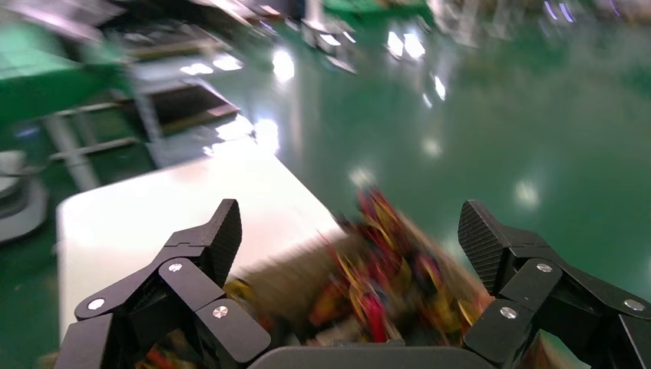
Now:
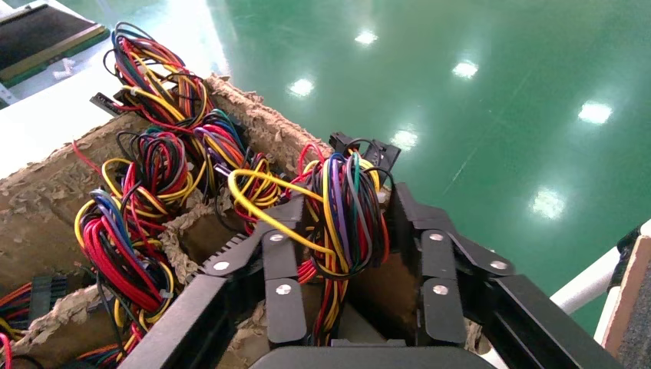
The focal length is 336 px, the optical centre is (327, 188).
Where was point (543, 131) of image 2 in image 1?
[603, 268]
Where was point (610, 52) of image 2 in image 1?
out of view
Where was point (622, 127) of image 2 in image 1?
out of view
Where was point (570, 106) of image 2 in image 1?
[635, 250]
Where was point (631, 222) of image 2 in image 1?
out of view
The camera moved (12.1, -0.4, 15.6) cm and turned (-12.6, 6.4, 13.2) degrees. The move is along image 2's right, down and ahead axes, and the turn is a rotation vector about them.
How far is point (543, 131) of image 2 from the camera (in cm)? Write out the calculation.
In image 1: (603, 268)
Lens distortion: small
With the camera's turn undone = (603, 268) rotated by (12.6, -6.4, -13.2) degrees = (545, 135)
Parallax in y = 135 - 131 = 4 px, too small to triangulate
Depth ≈ 144.6 cm
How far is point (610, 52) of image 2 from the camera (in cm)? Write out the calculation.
In image 1: out of view, so can't triangulate
Depth ≈ 169.3 cm
